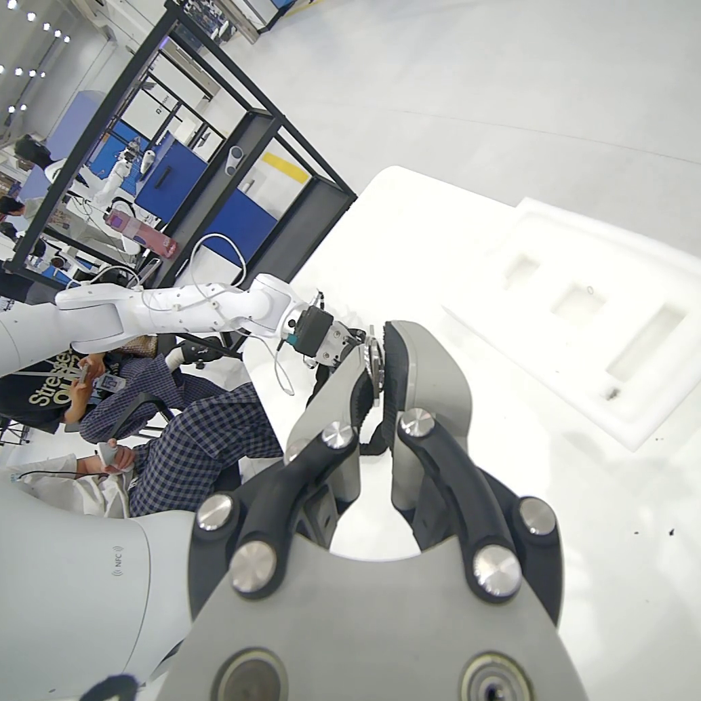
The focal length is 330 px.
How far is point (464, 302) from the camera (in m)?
0.474
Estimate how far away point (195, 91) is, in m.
4.139
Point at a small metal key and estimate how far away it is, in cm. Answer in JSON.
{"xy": [374, 361], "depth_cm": 11.8}
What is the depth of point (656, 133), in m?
1.036
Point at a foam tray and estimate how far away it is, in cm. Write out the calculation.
Location: (615, 318)
Endpoints: (541, 383), (650, 239)
Size in the image = √((650 - 541)² + (383 - 239)²) = 181 px
Real size ≈ 20.7 cm
Depth = focal length × real size / size in the image = 330 × 20.7 / 181 = 37.7 cm
